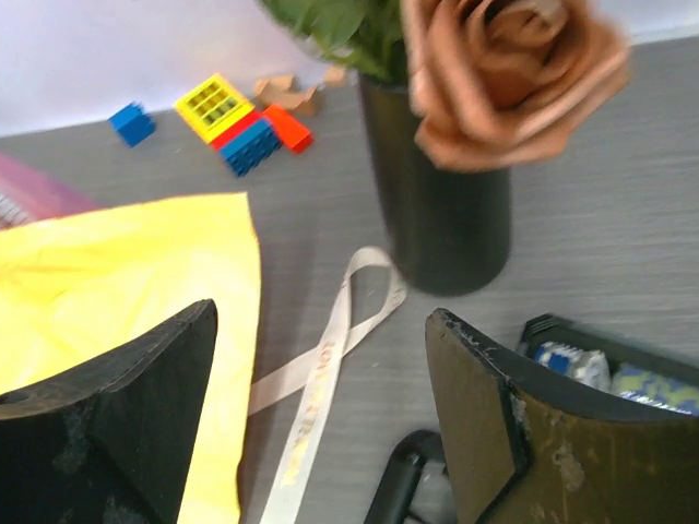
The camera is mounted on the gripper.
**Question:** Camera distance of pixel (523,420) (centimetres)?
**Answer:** about 7.6 cm

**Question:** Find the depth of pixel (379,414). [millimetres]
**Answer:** about 362 mm

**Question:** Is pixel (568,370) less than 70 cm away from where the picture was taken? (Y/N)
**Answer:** Y

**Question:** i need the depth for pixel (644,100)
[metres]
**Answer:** about 0.445 m

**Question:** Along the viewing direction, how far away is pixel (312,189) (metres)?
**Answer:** about 0.488 m

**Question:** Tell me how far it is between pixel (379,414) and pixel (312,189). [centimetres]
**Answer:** about 23.7 cm

